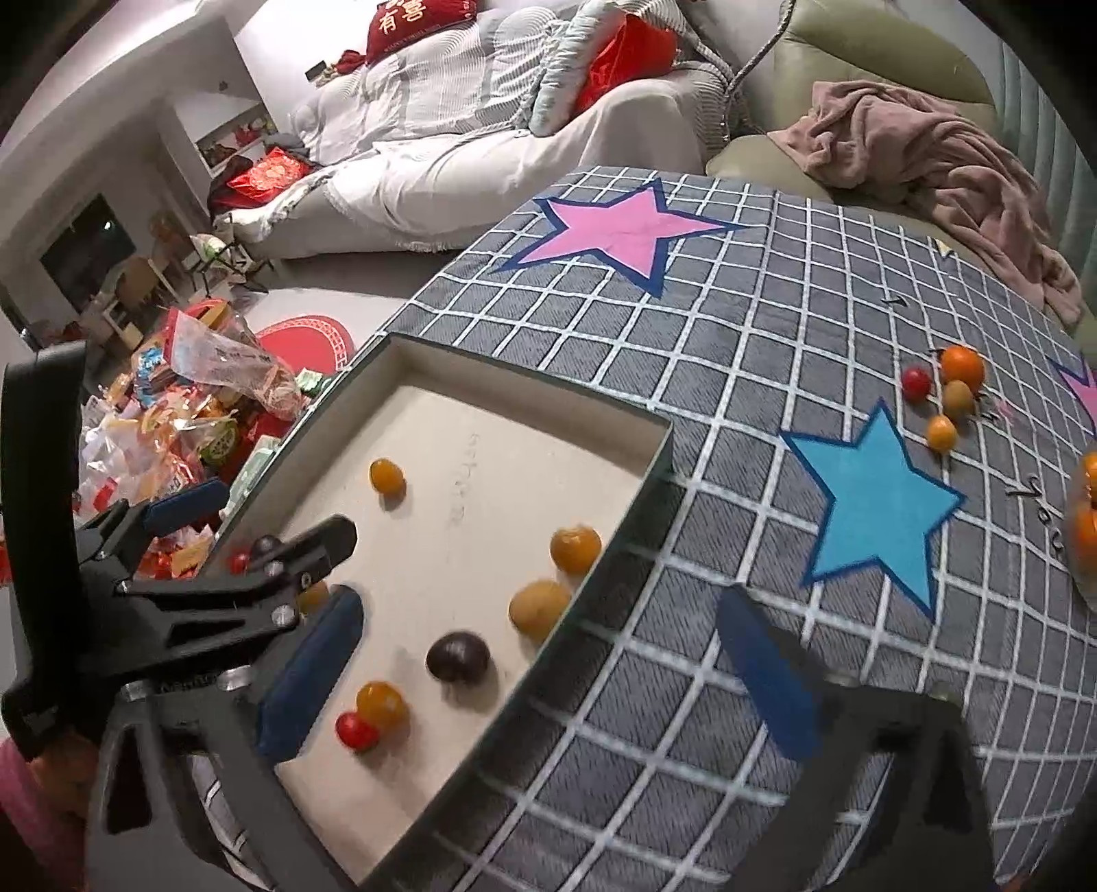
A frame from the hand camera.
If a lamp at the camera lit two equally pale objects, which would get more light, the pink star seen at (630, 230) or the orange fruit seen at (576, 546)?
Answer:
the orange fruit
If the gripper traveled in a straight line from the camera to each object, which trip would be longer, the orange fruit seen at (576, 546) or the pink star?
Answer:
the pink star
